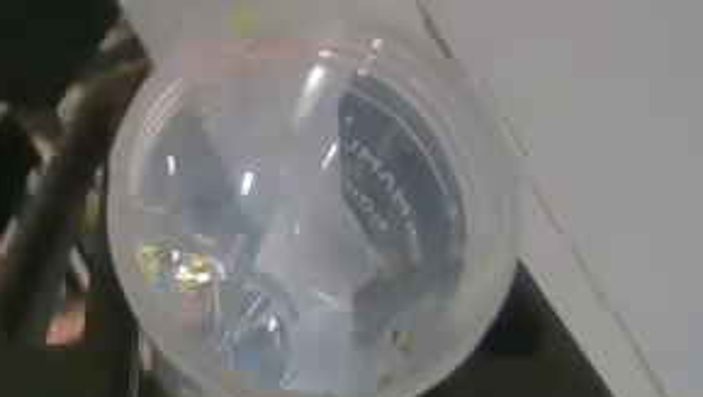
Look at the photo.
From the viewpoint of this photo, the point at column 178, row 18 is 51.5 centimeters away.
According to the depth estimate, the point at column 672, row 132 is 34.9 centimeters from the camera.
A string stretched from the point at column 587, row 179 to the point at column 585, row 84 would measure 4.8 centimeters.
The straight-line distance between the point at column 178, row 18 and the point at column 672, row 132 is 30.7 centimeters.
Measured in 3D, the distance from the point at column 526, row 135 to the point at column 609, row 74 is 5.7 centimeters.
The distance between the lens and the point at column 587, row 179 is 38.6 centimeters.
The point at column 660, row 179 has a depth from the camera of 36.2 centimeters.
